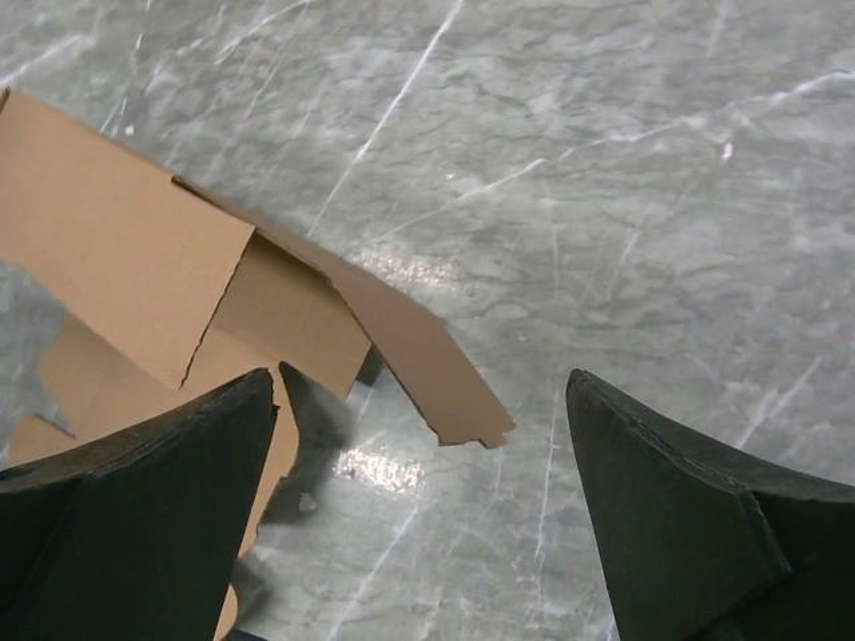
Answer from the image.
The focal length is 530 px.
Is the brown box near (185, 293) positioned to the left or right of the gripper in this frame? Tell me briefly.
From what I can see, left.

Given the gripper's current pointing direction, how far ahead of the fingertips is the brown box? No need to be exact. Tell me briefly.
It's 26 mm.

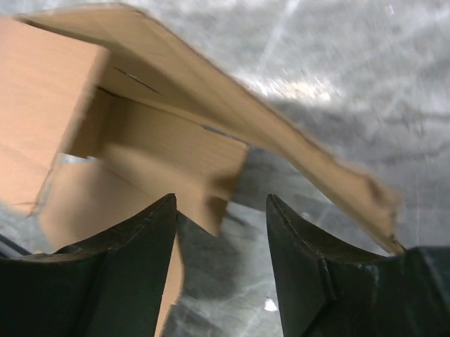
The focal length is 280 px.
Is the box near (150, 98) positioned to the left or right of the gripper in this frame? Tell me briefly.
From what I can see, left.

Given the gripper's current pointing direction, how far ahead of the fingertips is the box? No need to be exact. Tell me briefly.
It's 74 mm.

